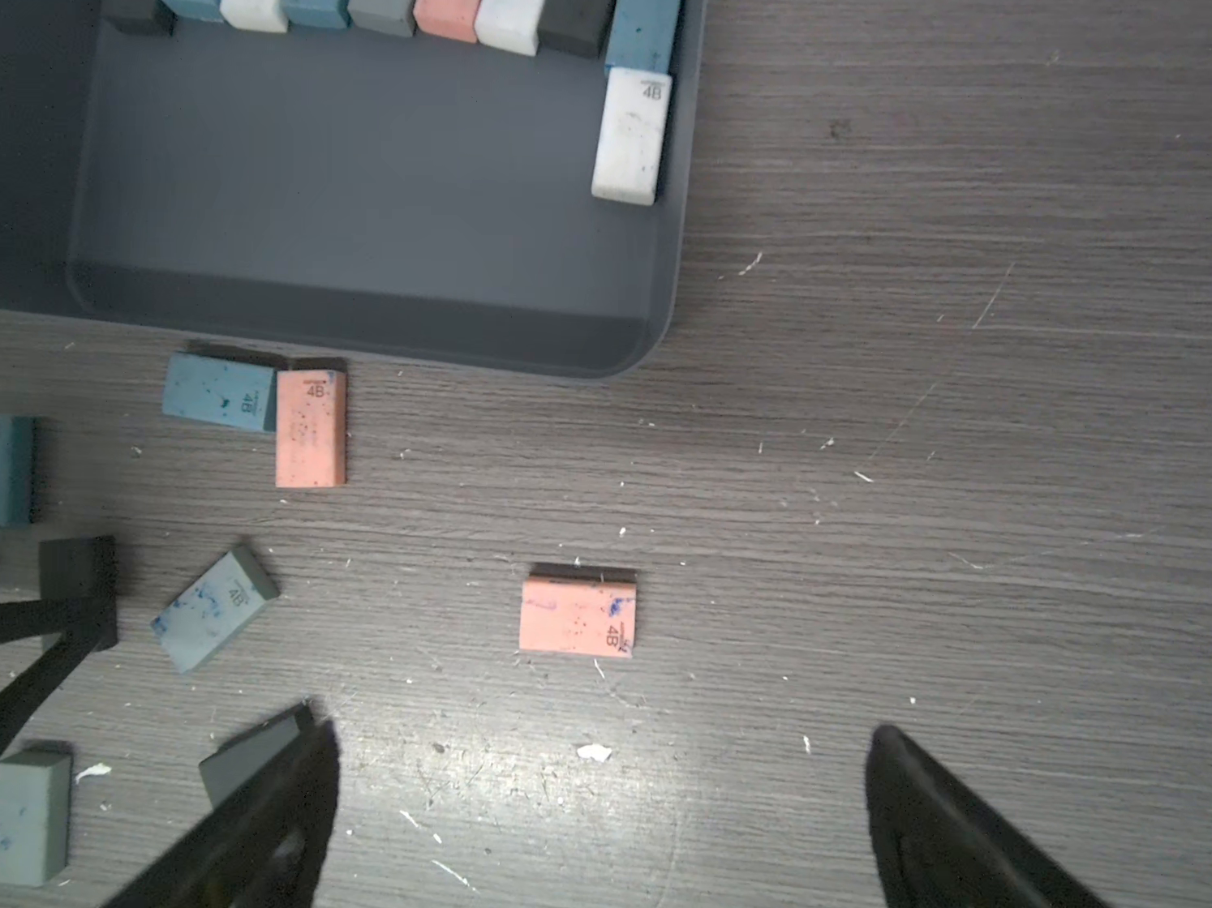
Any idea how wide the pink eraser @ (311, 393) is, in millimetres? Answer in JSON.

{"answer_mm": 26}

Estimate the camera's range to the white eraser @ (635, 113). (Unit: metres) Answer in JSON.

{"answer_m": 0.210}

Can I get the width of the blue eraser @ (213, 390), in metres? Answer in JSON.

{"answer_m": 0.024}

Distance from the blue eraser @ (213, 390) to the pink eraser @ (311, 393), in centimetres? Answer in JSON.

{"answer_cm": 4.2}

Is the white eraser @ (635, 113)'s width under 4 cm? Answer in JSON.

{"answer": true}

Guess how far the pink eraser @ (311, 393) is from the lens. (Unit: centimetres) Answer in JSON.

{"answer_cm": 21.8}

